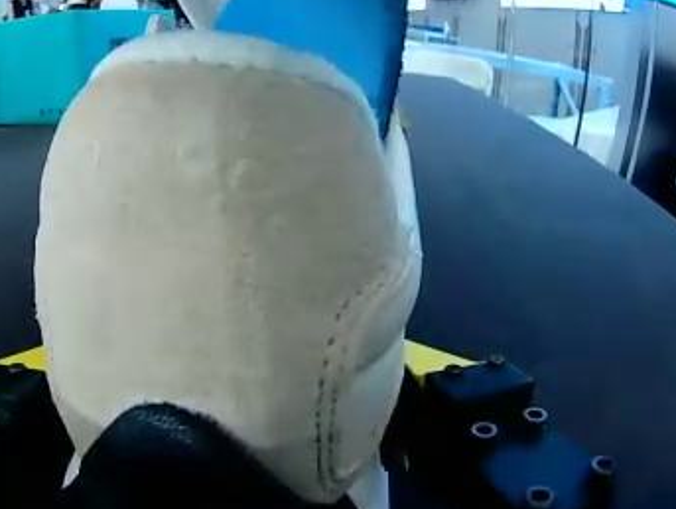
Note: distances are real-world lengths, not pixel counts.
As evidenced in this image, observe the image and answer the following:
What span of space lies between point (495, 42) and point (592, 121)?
341.2 cm

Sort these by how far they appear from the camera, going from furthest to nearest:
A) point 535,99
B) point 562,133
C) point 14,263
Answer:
point 535,99
point 562,133
point 14,263

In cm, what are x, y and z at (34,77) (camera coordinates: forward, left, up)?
(35.9, 35.0, 20.0)

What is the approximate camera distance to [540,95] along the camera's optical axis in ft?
9.005

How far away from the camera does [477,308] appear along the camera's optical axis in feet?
0.668

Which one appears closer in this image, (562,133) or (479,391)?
(479,391)

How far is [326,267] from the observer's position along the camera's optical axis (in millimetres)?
53

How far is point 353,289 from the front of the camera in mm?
56

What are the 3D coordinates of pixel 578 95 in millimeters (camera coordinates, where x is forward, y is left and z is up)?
(2368, -1712, 952)

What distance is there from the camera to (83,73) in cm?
37.5

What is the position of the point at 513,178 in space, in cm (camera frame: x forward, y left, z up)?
(37.6, -17.3, 6.5)

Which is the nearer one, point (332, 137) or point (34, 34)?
point (332, 137)

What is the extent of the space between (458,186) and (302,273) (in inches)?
12.46

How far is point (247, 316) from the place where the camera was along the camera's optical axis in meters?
0.050

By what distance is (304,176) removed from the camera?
0.050 m

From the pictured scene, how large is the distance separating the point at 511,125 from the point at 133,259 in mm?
631

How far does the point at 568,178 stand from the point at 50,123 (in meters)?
0.598

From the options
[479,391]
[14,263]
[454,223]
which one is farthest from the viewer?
[454,223]

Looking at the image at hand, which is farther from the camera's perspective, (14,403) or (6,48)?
(6,48)

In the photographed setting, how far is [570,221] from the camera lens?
304 millimetres

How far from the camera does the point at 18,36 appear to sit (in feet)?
1.074
